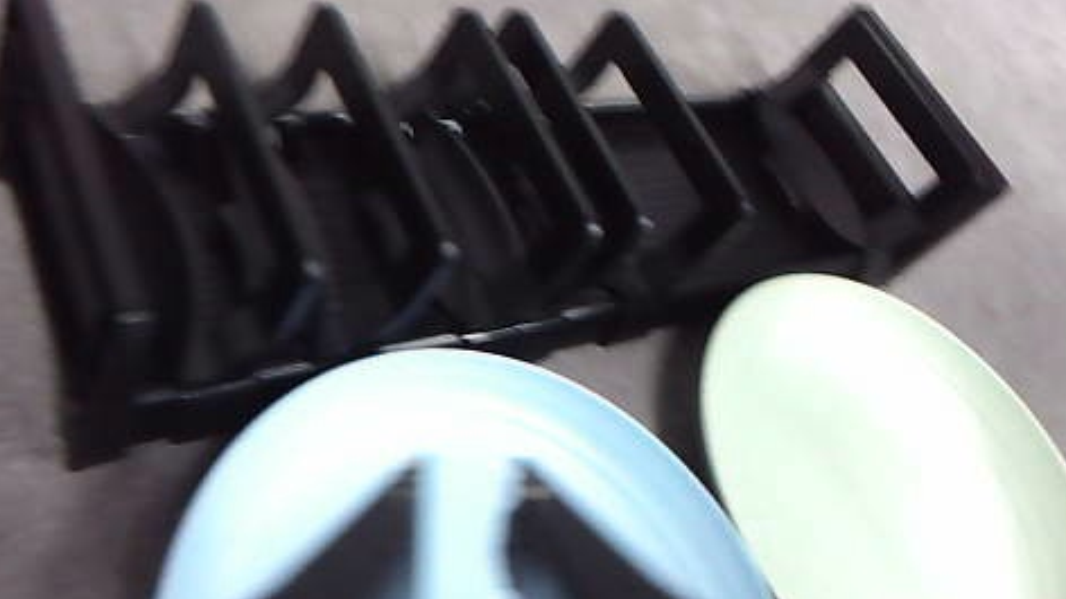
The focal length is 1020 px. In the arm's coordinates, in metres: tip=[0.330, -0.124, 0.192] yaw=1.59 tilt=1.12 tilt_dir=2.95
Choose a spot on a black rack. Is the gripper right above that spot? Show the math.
Black rack: pixel (229, 249)
Where the gripper would land: below the image
Gap right in the image ≈ -0.022 m
Gap up in the image ≈ 0.168 m
Image right, in the arm's axes = (cos(yaw), sin(yaw)) = (cos(1.59), sin(1.59)) = (-0.019, 1.000)
Image up, in the arm's axes = (-sin(yaw), cos(yaw)) = (-1.000, -0.019)
Move = gap right × image right + gap up × image up = -0.022 × (-0.019, 1.000) + 0.168 × (-1.000, -0.019) = (-0.168, -0.025) m
Goal = tip + move = (0.330, -0.124) + (-0.168, -0.025) = (0.162, -0.149) m
Distance to move = √((-0.168)² + (-0.025)²) = 0.170 m
Lined up (within 0.02 m)? 0.170 ≥ 0.02, so no
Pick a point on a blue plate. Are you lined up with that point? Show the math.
Blue plate: pixel (464, 414)
Where the gripper would land: below the image
Gap right in the image ≈ 0.070 m
Gap up in the image ≈ 0.136 m
Image right, in the arm's axes = (cos(yaw), sin(yaw)) = (cos(1.59), sin(1.59)) = (-0.019, 1.000)
Image up, in the arm's axes = (-sin(yaw), cos(yaw)) = (-1.000, -0.019)
Move = gap right × image right + gap up × image up = 0.070 × (-0.019, 1.000) + 0.136 × (-1.000, -0.019) = (-0.137, 0.067) m
Goal = tip + move = (0.330, -0.124) + (-0.137, 0.067) = (0.193, -0.057) m
Distance to move = √((-0.137)² + 0.067²) = 0.153 m
Lined up (within 0.02 m)? 0.153 ≥ 0.02, so no
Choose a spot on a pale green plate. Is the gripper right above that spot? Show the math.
Pale green plate: pixel (920, 532)
Where the gripper would land: below the image
Gap right in the image ≈ 0.276 m
Gap up in the image ≈ 0.134 m
Image right, in the arm's axes = (cos(yaw), sin(yaw)) = (cos(1.59), sin(1.59)) = (-0.019, 1.000)
Image up, in the arm's axes = (-sin(yaw), cos(yaw)) = (-1.000, -0.019)
Move = gap right × image right + gap up × image up = 0.276 × (-0.019, 1.000) + 0.134 × (-1.000, -0.019) = (-0.139, 0.273) m
Goal = tip + move = (0.330, -0.124) + (-0.139, 0.273) = (0.191, 0.149) m
Distance to move = √((-0.139)² + 0.273²) = 0.306 m
Lined up (within 0.02 m)? 0.306 ≥ 0.02, so no
